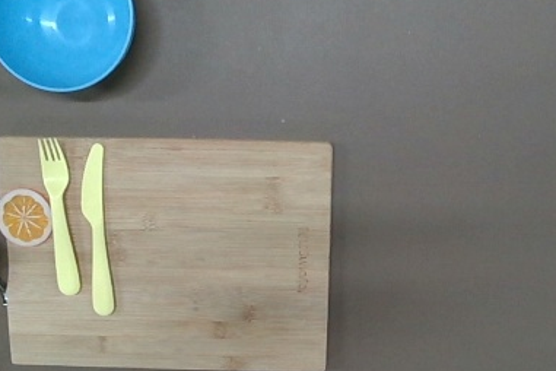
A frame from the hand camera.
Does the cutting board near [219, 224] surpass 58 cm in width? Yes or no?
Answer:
no
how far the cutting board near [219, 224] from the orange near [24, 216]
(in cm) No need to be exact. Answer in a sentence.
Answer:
It's about 19 cm.
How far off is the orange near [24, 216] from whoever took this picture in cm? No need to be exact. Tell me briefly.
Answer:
About 55 cm from the camera.
